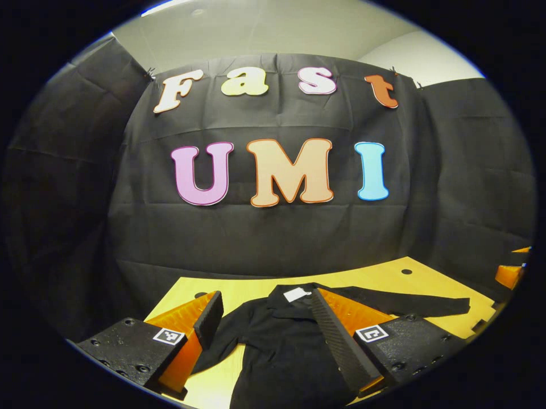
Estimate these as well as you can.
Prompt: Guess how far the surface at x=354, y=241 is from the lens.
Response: 71 centimeters

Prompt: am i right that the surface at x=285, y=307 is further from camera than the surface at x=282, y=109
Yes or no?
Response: no

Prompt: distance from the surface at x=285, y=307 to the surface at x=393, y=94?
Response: 132 centimeters

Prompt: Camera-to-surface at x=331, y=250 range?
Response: 72 centimeters

